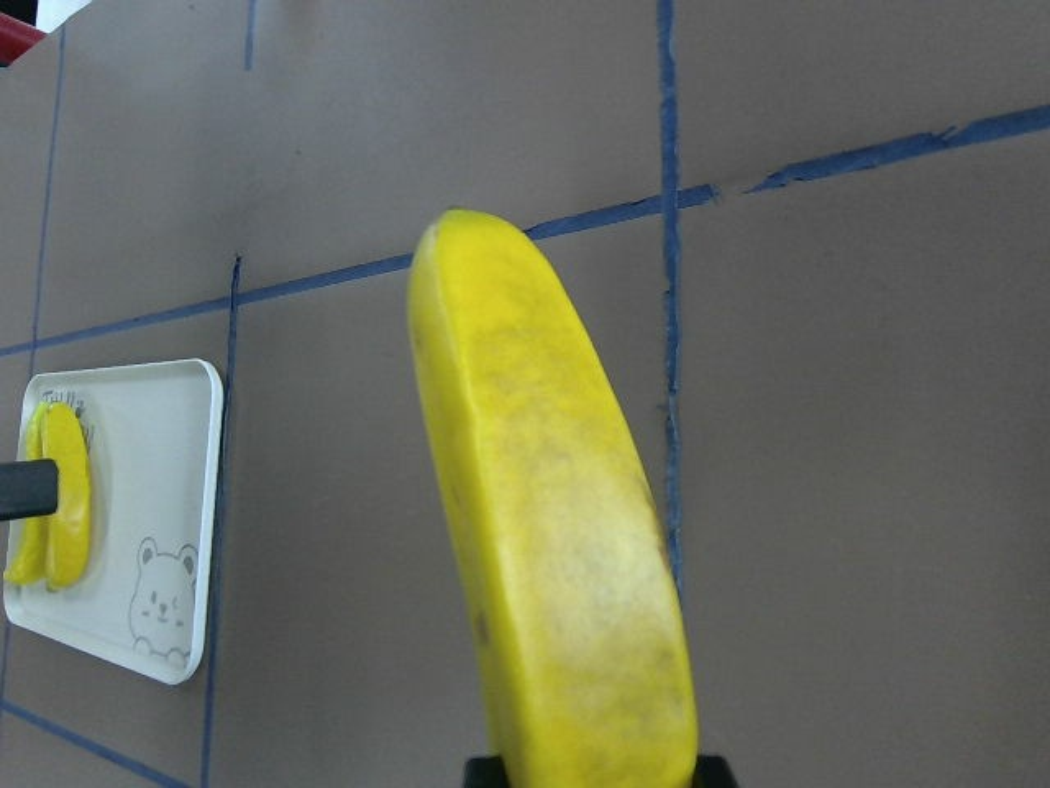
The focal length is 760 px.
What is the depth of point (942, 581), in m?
0.309
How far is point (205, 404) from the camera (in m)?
0.643
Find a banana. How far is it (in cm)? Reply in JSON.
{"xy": [555, 534], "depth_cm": 12.9}
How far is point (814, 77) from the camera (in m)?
0.364
